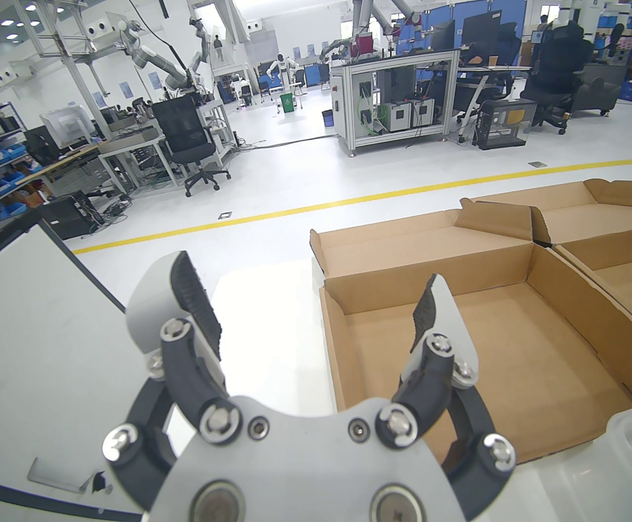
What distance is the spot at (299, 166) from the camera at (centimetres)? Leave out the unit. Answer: 296.1
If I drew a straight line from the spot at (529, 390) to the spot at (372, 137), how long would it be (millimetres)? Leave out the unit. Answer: 3143
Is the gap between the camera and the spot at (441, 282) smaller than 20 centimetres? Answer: Yes
